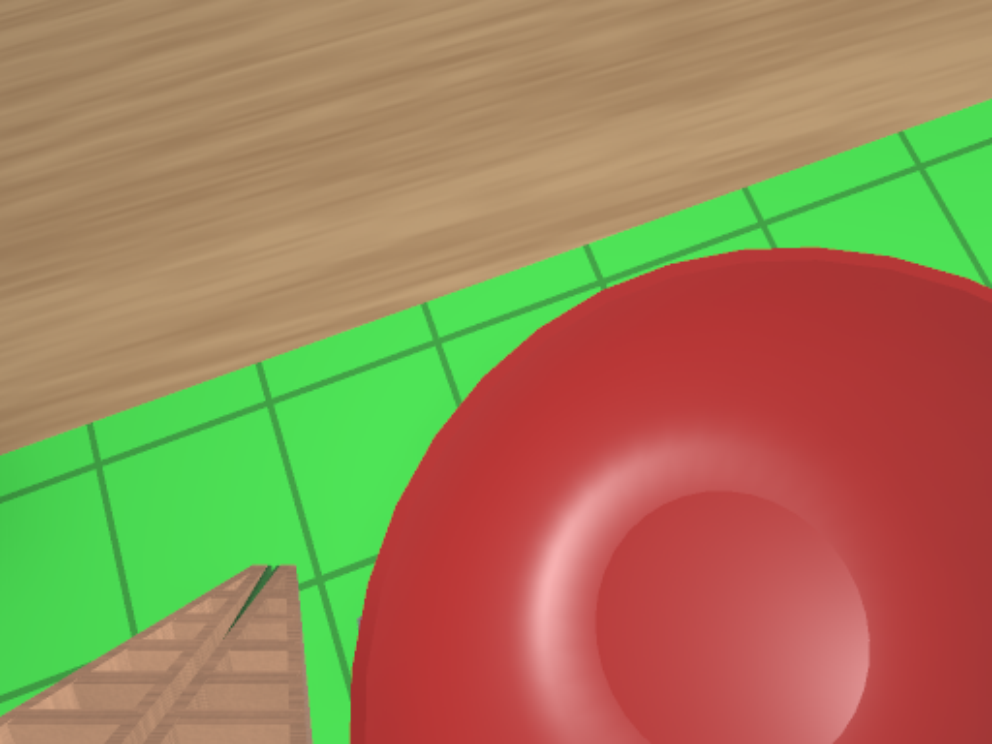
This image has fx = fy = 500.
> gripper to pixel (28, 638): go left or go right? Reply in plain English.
left
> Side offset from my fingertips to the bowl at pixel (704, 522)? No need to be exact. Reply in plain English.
Roughly 11cm right for the bowl.
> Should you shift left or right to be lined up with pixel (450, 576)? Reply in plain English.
It's right for pixel (450, 576).
